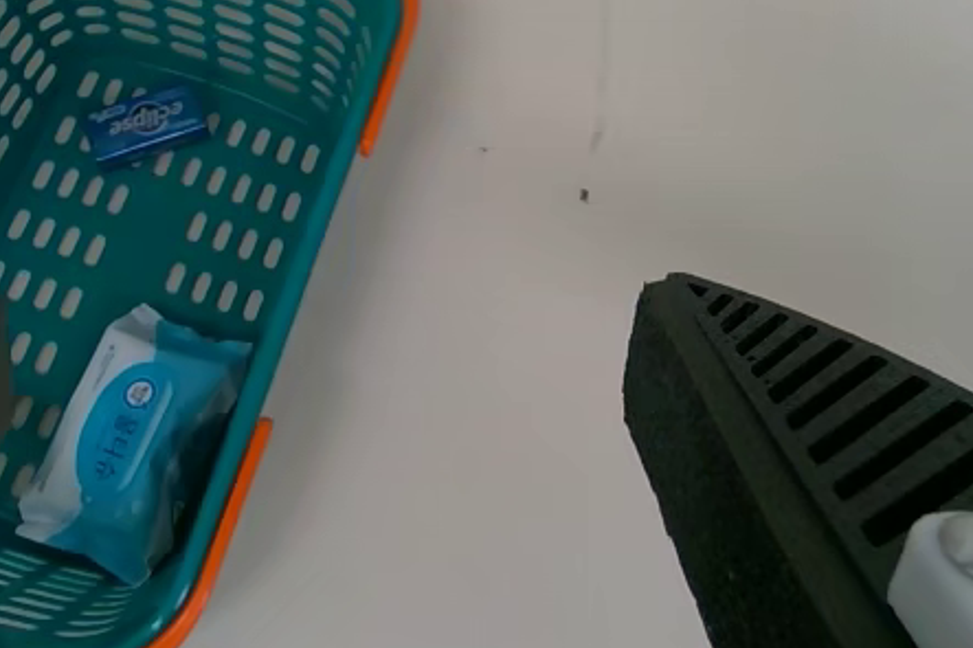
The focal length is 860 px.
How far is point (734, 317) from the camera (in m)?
0.103
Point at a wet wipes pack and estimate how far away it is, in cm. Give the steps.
Pixel: (137, 440)
Edge pixels: (81, 555), (192, 333)
Size in the image = sqrt((192 - 81)**2 + (555 - 333)**2) = 248 px
Physical size ~ 13.5 cm
Depth = focal length * physical size / size in the image = 860 * 13.5 / 248 = 46.8 cm
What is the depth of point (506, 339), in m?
0.422
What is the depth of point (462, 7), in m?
0.481
